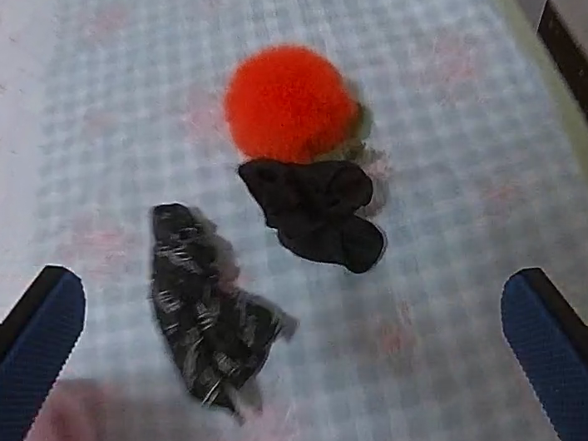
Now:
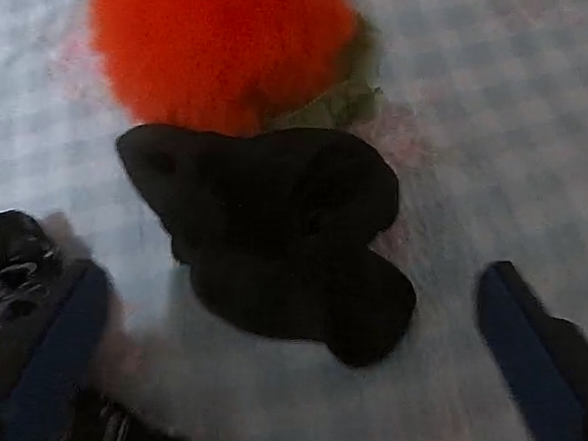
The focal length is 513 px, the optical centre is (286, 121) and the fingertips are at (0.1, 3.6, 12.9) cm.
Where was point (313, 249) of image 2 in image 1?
[335, 214]
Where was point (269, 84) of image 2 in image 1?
[316, 141]
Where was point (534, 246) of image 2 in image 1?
[443, 219]
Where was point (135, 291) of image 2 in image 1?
[242, 244]
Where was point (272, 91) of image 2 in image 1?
[317, 144]
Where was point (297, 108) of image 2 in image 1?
[328, 152]
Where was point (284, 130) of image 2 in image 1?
[322, 161]
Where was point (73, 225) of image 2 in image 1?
[205, 213]
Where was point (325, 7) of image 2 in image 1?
[343, 103]
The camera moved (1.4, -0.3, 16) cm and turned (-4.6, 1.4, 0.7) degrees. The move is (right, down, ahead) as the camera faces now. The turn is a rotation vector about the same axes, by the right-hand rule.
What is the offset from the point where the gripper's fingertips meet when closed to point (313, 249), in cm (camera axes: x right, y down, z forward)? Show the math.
Match in image 1: (335, 214)
Lens distortion: small
Corrected for the turn = (335, 214) rotated by (4.6, -1.4, -0.7) degrees = (323, 171)
Parallax in y = 171 - 249 = -78 px
Pixels from centre = 171 - 121 = 50 px
Depth = (focal length * move down - pixels from centre * move ahead) / parallax = (513 * (-0.3) - 50 * 16) / (-78) = (-153.9 - 800) / (-78) = -953.9 / (-78) = 12.2 cm
Right of the camera = (x - centre x) * depth / focal length = (313 - 286) * 12.2 / 513 = 0.6 cm
Down from the camera = (y - centre y) * depth / focal length = (249 - 121) * 12.2 / 513 = 3.0 cm
Offset = (right, down, depth) - fingertips = (0.6, 3.0, 12.2) - (0.1, 3.6, 12.9) = (0.5, -0.6, -0.7) cm
Between the fingers? yes
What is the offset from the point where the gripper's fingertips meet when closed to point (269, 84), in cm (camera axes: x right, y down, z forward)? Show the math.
Match in image 1: (316, 141)
Lens distortion: small
Corrected for the turn = (316, 141) rotated by (4.6, -1.4, -0.7) degrees = (303, 99)
Parallax in x = 303 - 269 = 34 px
Pixels from centre = 303 - 286 = 17 px
Depth = (focal length * move right - pixels from centre * move ahead) / parallax = (513 * 1.4 - 17 * 16) / 34 = (718.2 - 272) / 34 = 446.2 / 34 = 13.1 cm
Right of the camera = (x - centre x) * depth / focal length = (269 - 286) * 13.1 / 513 = -0.4 cm
Down from the camera = (y - centre y) * depth / focal length = (84 - 121) * 13.1 / 513 = -0.9 cm
Offset = (right, down, depth) - fingertips = (-0.4, -0.9, 13.1) - (0.1, 3.6, 12.9) = (-0.5, -4.5, 0.2) cm
Between the fingers? no
